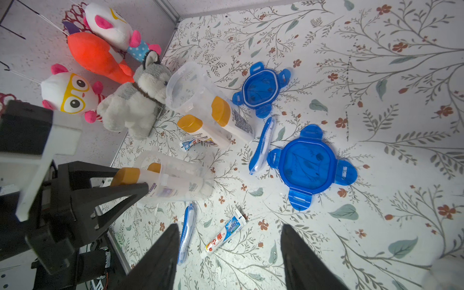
Measured left/right from the fingertips, the toothpaste tube at [223, 235] sits 0.5 inches to the left.
Relative to where the jaws point in the wrist view, the toothpaste tube at [223, 235] is 7.3 inches down.
Right now, the toothbrush at [186, 231] is 11.4 inches from the gripper tips.
The camera sees the toothpaste tube at [223, 235] at a depth of 11.6 inches.
